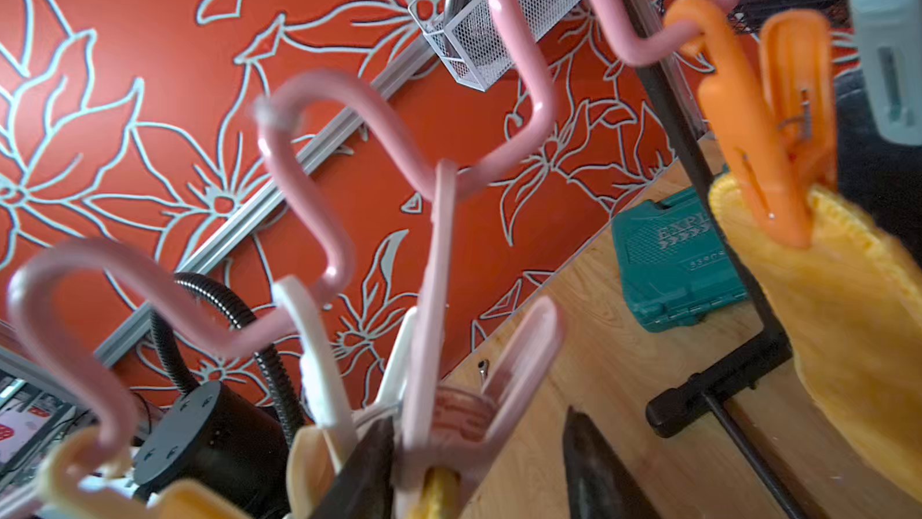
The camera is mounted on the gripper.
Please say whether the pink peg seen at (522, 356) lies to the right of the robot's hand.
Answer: Yes
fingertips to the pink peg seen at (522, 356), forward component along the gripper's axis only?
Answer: About 0.016 m
